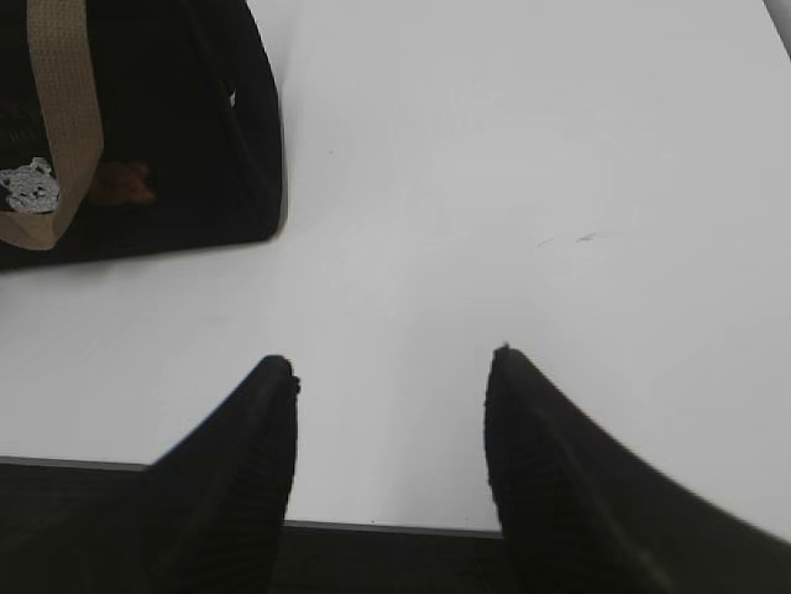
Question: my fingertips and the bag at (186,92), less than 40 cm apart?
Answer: Yes

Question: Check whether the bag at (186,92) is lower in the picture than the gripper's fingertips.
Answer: No

